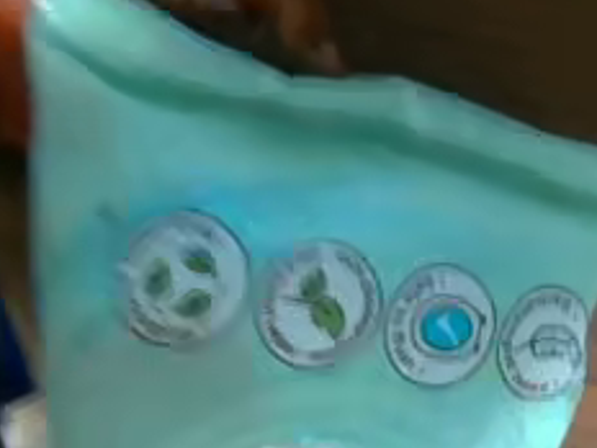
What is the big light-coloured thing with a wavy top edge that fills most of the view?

It looks like a soft plastic packet.

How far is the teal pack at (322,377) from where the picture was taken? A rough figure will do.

The camera is 101 mm from the teal pack at (322,377).

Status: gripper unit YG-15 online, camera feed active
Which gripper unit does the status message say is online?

YG-15

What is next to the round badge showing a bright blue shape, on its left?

A badge with two green leaves

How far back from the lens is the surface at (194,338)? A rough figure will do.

99 mm or so.

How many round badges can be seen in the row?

Four

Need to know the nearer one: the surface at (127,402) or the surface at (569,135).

The surface at (127,402) sits closer.

